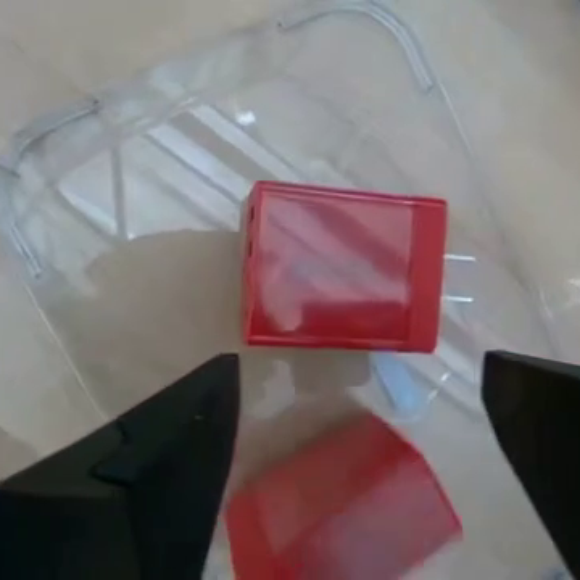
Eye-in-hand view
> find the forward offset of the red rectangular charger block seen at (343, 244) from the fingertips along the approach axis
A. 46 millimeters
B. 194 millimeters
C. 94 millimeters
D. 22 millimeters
A
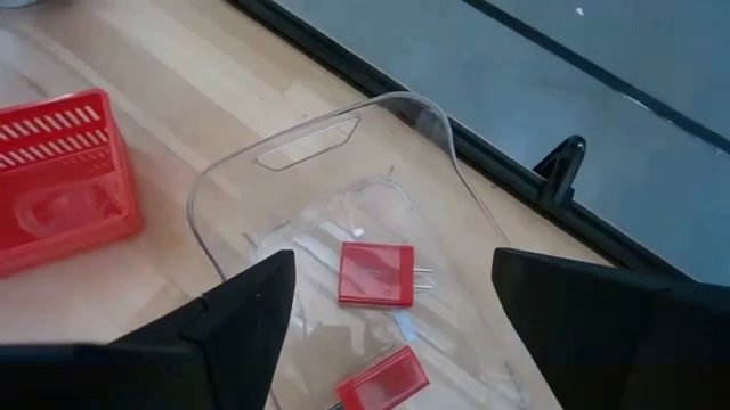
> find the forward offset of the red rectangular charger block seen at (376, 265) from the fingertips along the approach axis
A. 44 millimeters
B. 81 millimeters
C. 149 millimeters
C
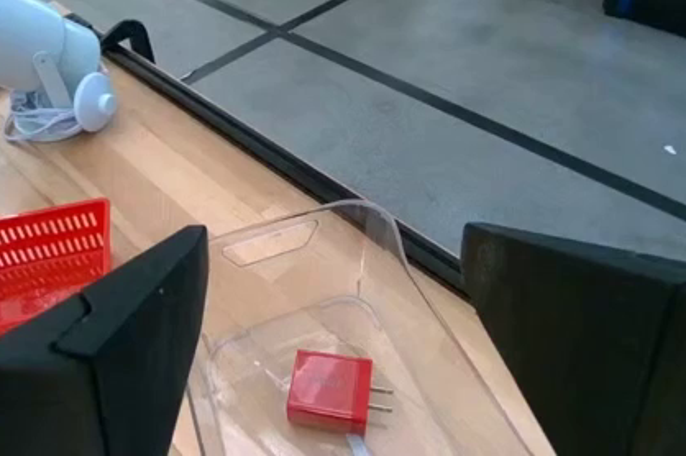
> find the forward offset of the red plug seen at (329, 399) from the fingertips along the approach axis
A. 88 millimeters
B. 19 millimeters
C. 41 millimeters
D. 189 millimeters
D
